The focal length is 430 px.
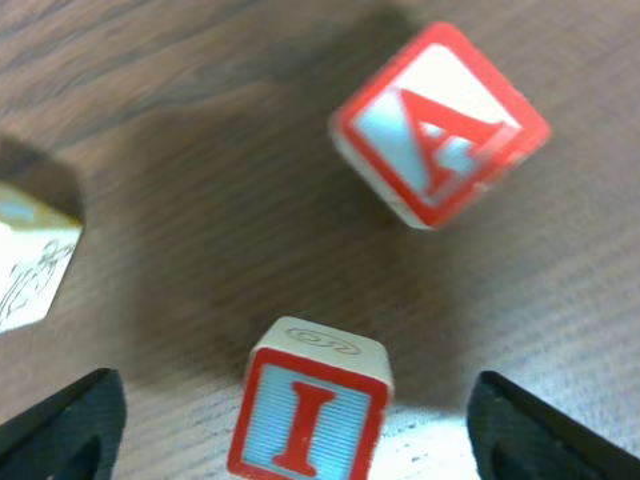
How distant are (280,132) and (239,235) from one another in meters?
0.030

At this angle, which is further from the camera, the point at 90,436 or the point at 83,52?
the point at 83,52

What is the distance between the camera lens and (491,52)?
112 mm

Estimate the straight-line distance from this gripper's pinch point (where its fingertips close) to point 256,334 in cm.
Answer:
2.8

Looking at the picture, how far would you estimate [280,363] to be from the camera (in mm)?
89

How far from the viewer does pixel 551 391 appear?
0.376 ft

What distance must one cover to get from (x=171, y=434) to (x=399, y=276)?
3.14 inches

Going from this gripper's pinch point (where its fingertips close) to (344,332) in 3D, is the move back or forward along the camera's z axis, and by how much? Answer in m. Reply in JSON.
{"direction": "forward", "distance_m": 0.022}

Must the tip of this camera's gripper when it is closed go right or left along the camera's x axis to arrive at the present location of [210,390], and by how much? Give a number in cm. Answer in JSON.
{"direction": "left", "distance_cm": 2.4}

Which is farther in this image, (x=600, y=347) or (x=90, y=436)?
(x=600, y=347)

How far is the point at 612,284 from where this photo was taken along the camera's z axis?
112mm

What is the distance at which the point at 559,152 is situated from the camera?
112 millimetres

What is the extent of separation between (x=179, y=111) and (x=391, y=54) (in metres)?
0.060

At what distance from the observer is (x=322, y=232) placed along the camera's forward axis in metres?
0.118

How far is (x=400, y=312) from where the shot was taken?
4.60 inches

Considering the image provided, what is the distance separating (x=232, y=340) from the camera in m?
0.121

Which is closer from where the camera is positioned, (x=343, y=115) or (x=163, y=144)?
(x=343, y=115)

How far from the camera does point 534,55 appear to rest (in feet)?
0.366

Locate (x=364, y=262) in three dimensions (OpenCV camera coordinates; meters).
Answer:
(0.012, 0.006, 0.117)

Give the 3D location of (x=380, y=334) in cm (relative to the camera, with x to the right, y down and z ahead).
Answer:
(1.6, 2.5, 11.7)

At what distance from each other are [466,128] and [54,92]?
11.5 centimetres

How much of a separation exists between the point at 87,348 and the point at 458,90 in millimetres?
120

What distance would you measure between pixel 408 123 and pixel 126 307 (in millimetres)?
93

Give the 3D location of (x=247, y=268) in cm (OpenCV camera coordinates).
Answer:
(-2.0, 0.8, 12.0)

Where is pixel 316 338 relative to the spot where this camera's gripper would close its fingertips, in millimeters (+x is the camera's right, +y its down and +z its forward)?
(6, -10, 10)
